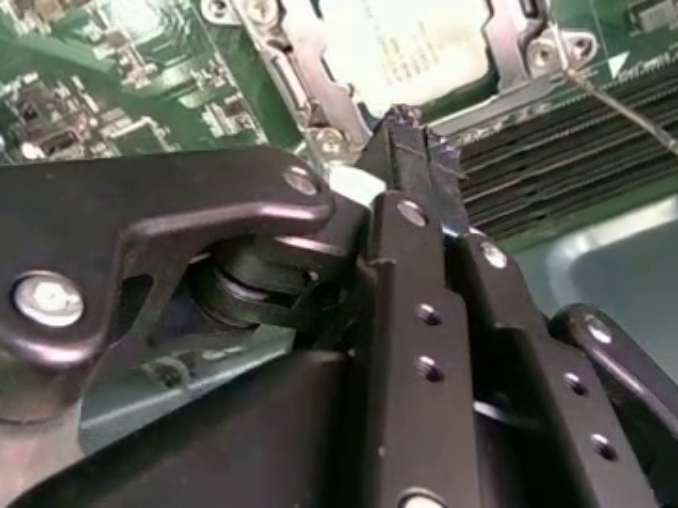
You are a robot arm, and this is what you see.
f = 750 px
What distance separates the spot at (584, 375) from the camera? Round it.
Answer:
Around 0.10 metres
In this image, which is closer: the spot at (240, 505) or the spot at (127, 8)?
Answer:
The spot at (240, 505)
Is the spot at (343, 153) more remote from the camera than the spot at (260, 247)? (yes/no)
Answer:
Yes
